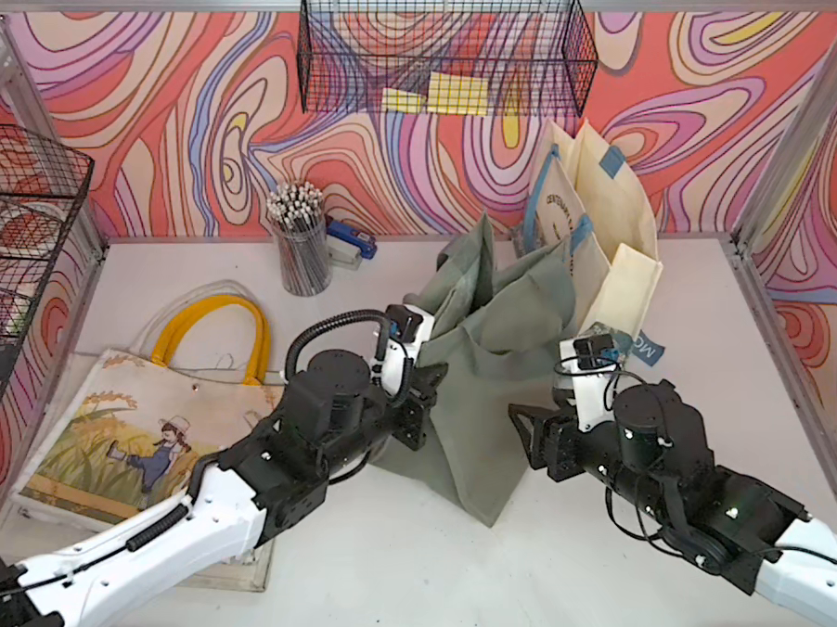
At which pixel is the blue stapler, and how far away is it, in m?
(364, 244), 1.189 m
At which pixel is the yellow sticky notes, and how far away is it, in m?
(444, 93), 0.934 m
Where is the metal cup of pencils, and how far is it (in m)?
(297, 211), 1.014 m
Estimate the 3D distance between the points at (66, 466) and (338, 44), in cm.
69.9
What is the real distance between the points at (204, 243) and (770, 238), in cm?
102.0
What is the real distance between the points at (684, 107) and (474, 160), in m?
0.335
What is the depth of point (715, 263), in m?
1.224
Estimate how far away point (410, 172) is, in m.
1.174
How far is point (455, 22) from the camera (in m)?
0.979
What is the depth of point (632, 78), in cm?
102.6
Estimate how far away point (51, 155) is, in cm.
86.4
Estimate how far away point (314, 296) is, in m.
1.150
